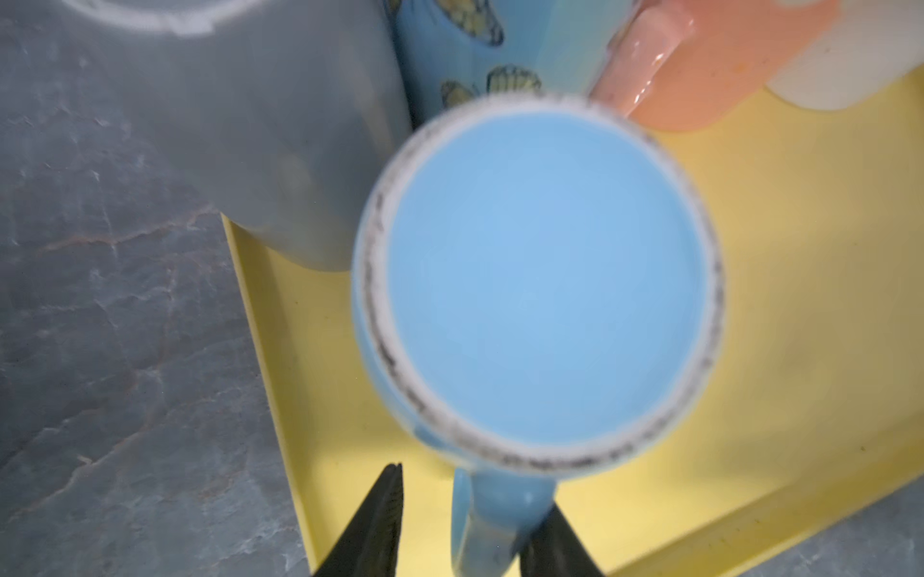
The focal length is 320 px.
If we cropped this photo down to only its right half, would the part of the yellow tray @ (800, 437) still be in it? Return JSON.
Answer: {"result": "yes"}
With 12 o'clock as straight ahead, which is closer to the direction of the yellow tray @ (800, 437) for a viewer at the camera looking where it looks: 3 o'clock or 9 o'clock? Return JSON.
Answer: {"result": "3 o'clock"}
